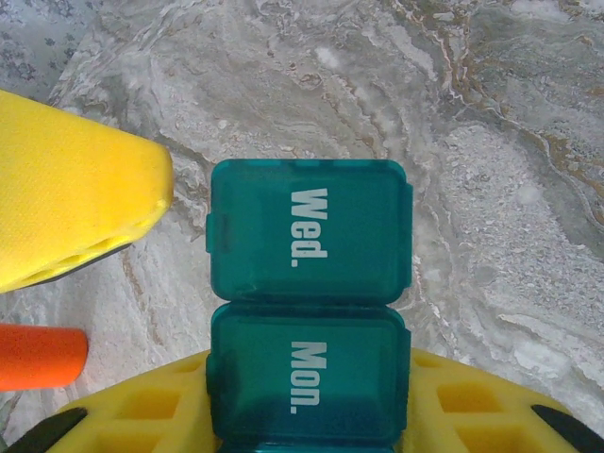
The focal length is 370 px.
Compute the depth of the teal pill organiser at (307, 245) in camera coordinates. 7.1 centimeters.
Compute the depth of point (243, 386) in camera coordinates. 7.3 centimeters.
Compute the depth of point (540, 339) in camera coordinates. 19.4 centimeters.
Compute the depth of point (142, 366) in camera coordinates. 30.4 centimeters.
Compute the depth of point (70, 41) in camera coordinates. 58.5 centimeters.
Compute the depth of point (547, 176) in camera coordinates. 21.7 centimeters.
